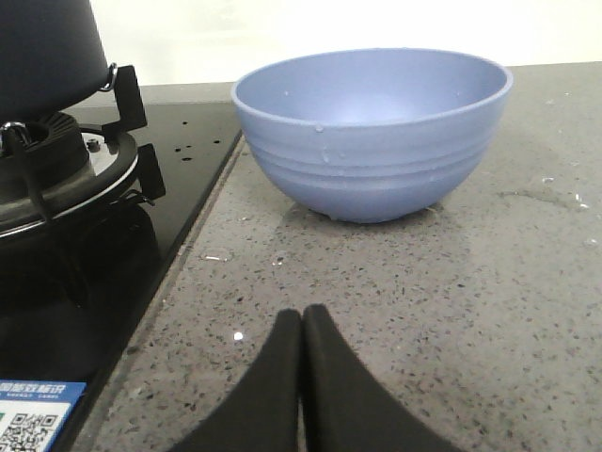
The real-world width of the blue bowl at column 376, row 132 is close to 4.7in.
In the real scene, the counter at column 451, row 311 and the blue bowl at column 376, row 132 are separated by 3.2in, point to point.
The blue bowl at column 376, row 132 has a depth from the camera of 7.5in.
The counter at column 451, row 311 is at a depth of 7.8in.
